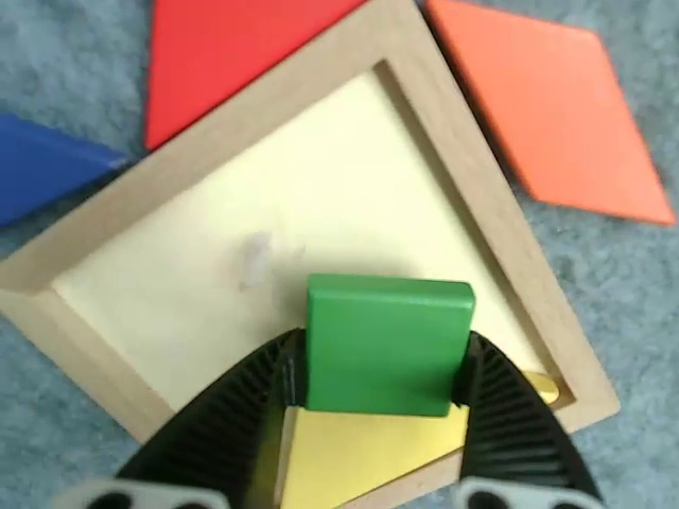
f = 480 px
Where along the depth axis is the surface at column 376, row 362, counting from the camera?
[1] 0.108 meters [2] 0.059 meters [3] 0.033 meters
1
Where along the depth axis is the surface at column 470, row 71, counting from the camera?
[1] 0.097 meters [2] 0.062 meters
1
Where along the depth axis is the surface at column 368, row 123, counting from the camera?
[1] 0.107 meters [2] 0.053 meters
1
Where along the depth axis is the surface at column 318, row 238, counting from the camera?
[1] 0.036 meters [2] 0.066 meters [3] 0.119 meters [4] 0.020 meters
3
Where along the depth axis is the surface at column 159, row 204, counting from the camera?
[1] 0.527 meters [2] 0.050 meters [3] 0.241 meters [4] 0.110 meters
4
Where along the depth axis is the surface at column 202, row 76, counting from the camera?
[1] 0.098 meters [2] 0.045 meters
1
